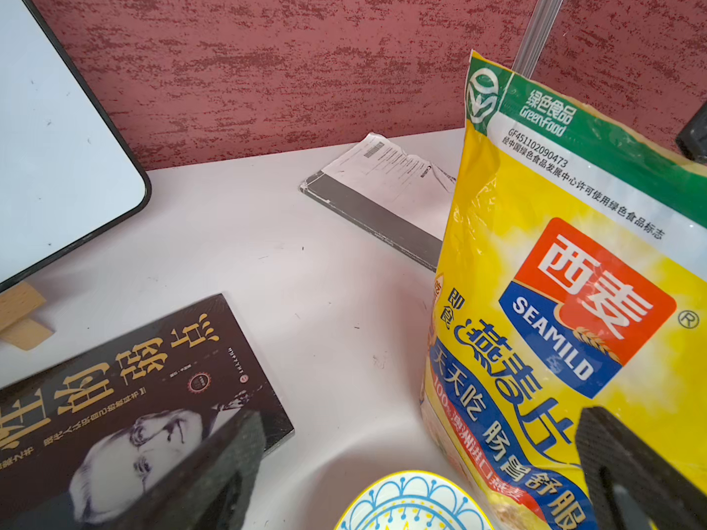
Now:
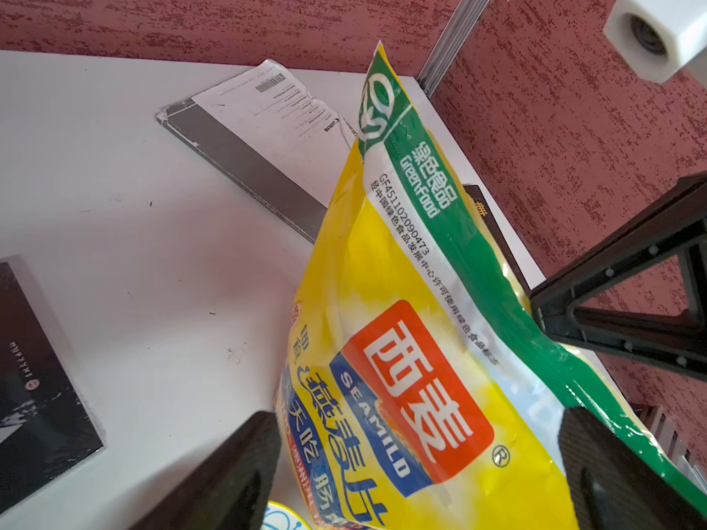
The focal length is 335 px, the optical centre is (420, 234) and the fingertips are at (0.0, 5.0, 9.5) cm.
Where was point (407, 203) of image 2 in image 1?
[536, 136]
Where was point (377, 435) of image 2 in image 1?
[553, 349]
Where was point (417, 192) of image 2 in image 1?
[542, 125]
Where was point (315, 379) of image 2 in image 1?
[478, 327]
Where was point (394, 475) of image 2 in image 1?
[577, 381]
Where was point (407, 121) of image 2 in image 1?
[514, 85]
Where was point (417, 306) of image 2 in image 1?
[568, 217]
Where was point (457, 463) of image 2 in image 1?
[644, 334]
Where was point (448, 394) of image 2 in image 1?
[619, 280]
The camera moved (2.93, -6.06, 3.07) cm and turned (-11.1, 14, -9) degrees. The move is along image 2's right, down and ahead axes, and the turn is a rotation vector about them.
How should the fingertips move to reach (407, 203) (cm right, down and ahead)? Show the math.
Same point in image 1: (536, 136)
Lens distortion: small
Without the rotation = (536, 136) rotated by (11.1, -14, 9) degrees = (474, 83)
Shift in y = 83 - 203 = -120 px
Pixels from centre = 83 - 234 = -151 px
Depth = (focal length * move down - pixels from centre * move ahead) / shift = (335 * (-6.06) - (-151) * 3.07) / (-120) = (-2030.1 - (-463.57)) / (-120) = -1566.53 / (-120) = 13.1 cm
Right of the camera = (x - centre x) * depth / focal length = (407 - 420) * 13.1 / 335 = -0.5 cm
Down from the camera = (y - centre y) * depth / focal length = (203 - 234) * 13.1 / 335 = -1.2 cm
From the fingertips = (right, down, depth) - fingertips = (-0.5, -1.2, 13.1) - (0.0, 5.0, 9.5) = (-0.5, -6.2, 3.6) cm
Between the fingers? no
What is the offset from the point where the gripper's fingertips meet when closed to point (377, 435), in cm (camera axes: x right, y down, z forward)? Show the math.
Same point in image 1: (553, 349)
Lens distortion: small
Without the rotation = (553, 349) rotated by (11.1, -14, 9) degrees = (449, 287)
Shift in y = 287 - 435 = -148 px
Pixels from centre = 287 - 234 = 53 px
Depth = (focal length * move down - pixels from centre * move ahead) / shift = (335 * (-6.06) - 53 * 3.07) / (-148) = (-2030.1 - 162.71) / (-148) = -2192.81 / (-148) = 14.8 cm
Right of the camera: about -1.9 cm
Down from the camera: about 8.3 cm
From the fingertips = (right, down, depth) - fingertips = (-1.9, 8.3, 14.8) - (0.0, 5.0, 9.5) = (-1.9, 3.3, 5.3) cm
Between the fingers? no
